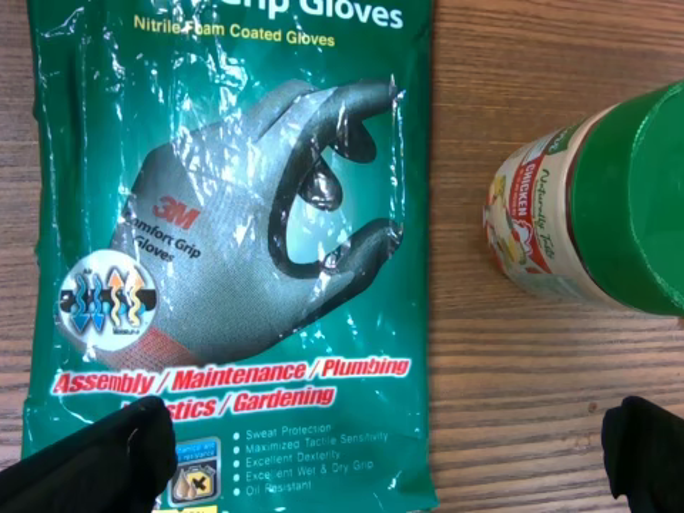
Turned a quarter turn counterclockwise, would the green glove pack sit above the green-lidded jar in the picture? no
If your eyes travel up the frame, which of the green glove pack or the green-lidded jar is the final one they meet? the green glove pack
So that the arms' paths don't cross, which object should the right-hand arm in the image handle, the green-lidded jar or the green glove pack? the green-lidded jar
